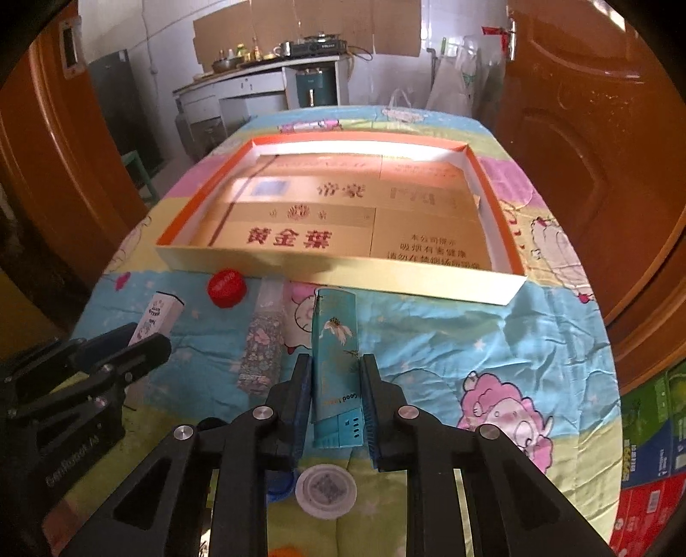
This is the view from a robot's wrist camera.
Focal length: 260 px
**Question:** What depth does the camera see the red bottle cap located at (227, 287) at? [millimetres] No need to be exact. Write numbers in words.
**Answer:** One hundred eighty-five millimetres

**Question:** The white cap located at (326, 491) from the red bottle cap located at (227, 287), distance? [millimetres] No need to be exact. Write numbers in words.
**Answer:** One hundred fifty-one millimetres

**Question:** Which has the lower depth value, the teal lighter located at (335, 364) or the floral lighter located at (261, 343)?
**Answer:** The teal lighter

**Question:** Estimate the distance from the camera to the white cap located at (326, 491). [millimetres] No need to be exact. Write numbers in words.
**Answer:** One hundred ten millimetres

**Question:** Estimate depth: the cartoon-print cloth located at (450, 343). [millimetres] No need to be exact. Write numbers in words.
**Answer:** One hundred fifty-six millimetres

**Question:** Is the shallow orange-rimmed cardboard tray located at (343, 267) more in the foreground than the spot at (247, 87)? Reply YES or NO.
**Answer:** YES

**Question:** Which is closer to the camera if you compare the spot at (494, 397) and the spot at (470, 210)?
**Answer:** The spot at (494, 397)

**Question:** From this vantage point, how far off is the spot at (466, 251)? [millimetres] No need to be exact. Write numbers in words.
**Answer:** Two hundred one millimetres

